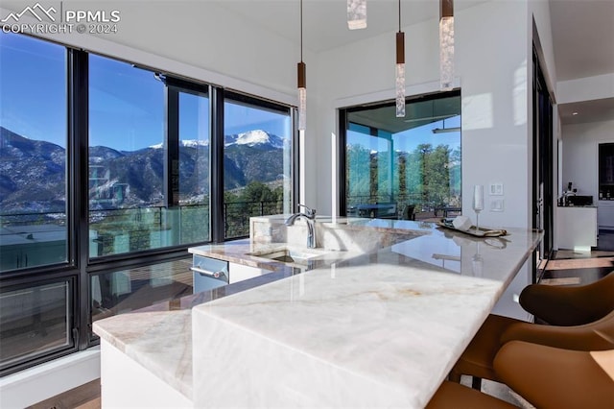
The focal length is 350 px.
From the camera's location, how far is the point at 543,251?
199 inches

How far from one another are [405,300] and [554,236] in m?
7.17

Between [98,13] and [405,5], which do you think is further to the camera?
[405,5]

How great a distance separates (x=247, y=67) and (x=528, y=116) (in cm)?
266

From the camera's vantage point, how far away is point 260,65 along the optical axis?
3809 mm

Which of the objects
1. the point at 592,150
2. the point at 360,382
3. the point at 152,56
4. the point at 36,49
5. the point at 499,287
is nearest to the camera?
the point at 360,382

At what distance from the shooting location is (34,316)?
92.0 inches

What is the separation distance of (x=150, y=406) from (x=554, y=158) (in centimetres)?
732

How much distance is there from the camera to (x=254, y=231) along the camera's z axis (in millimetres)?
2748

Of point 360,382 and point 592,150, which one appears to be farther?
point 592,150

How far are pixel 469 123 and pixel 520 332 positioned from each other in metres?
2.68

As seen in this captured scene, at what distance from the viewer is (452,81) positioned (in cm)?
196

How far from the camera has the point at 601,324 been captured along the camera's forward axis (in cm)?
101

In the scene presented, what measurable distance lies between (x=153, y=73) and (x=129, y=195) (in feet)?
3.39

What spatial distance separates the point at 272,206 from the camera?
4051mm

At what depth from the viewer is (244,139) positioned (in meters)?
3.75

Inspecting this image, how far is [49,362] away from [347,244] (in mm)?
2126

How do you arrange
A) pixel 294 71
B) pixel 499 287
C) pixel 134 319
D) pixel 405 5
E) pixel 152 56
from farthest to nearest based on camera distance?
pixel 294 71 → pixel 405 5 → pixel 152 56 → pixel 134 319 → pixel 499 287

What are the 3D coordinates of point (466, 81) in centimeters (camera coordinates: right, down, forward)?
(151, -116, 334)

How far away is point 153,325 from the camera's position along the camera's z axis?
1.04 m

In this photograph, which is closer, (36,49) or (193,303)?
(193,303)

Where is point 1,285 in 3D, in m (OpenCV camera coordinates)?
(-1.89, 0.50, 2.19)

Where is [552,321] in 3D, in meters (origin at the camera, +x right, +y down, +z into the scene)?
(1.04, 0.49, 1.49)
